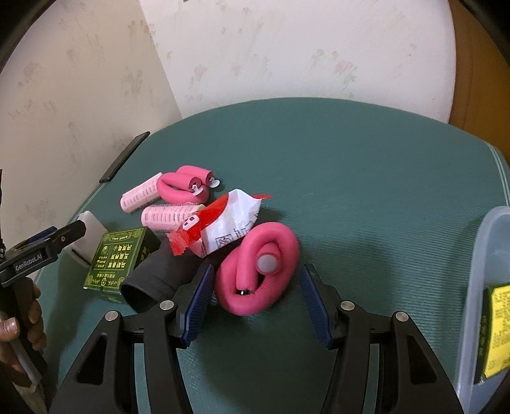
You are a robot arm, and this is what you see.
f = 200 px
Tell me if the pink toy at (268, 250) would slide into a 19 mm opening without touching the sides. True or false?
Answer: False
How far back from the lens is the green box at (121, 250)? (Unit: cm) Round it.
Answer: The depth is 14 cm.
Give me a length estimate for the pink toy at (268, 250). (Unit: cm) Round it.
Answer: I make the pink toy at (268, 250) about 6 cm.
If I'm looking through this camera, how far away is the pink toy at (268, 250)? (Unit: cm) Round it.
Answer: Close to 11 cm.
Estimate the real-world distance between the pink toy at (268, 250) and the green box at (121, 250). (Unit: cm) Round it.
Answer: I get 12 cm.
